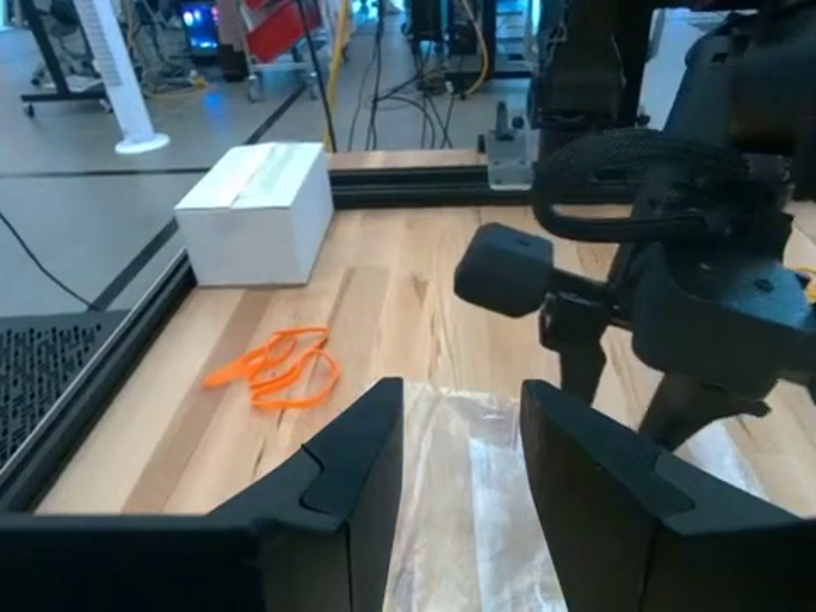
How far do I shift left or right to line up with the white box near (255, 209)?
Estimate: 14.7cm left.
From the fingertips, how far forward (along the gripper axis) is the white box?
36.4cm from the fingertips.
